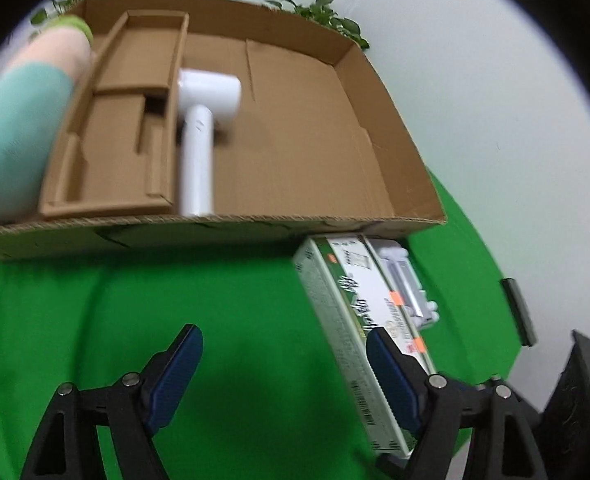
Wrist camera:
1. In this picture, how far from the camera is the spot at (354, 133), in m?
Close to 0.324 m.
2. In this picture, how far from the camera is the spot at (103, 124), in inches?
Looks like 5.1 in.
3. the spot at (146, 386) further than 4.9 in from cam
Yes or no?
No
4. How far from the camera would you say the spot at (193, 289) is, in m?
Roughly 0.161 m from the viewpoint.
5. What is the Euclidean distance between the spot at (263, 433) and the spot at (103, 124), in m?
My estimate is 0.239 m.
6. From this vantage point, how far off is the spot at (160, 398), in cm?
Roughly 5.8 cm.
